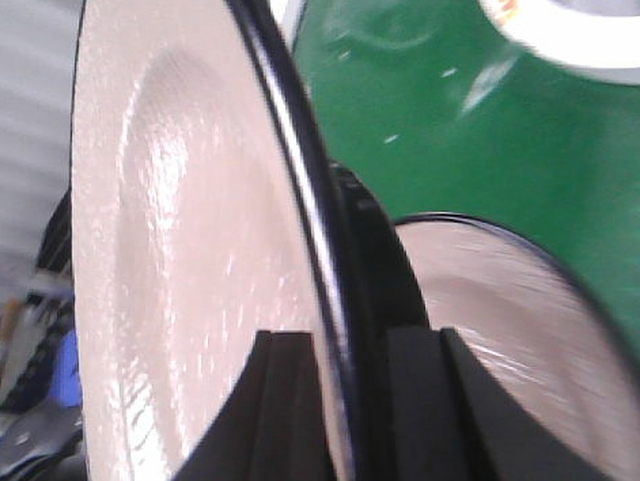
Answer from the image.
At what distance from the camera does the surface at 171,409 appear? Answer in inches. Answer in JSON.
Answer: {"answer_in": 8.9}
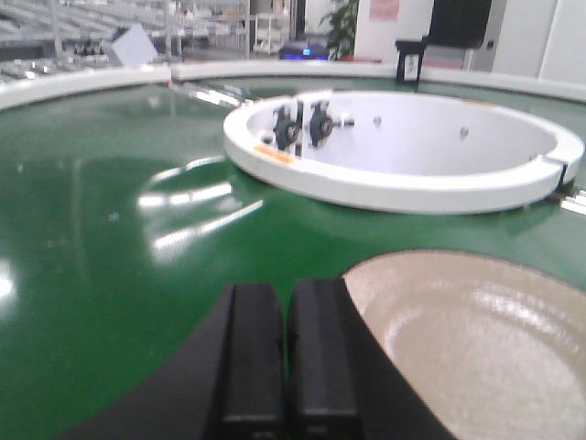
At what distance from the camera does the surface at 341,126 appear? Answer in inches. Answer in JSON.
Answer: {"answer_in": 40.7}
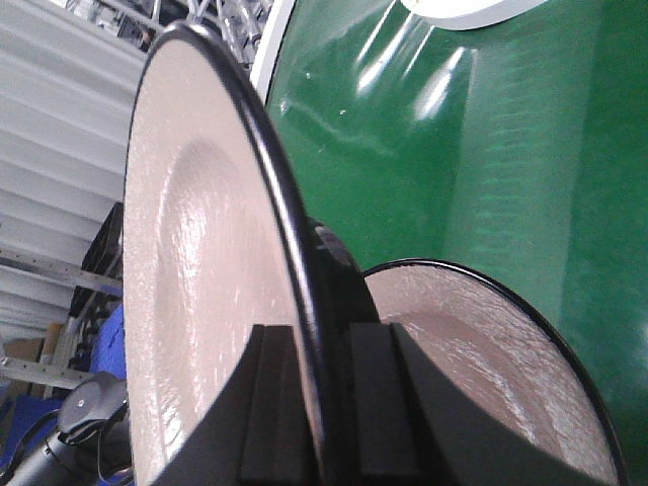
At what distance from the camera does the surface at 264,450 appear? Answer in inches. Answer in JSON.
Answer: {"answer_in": 3.0}
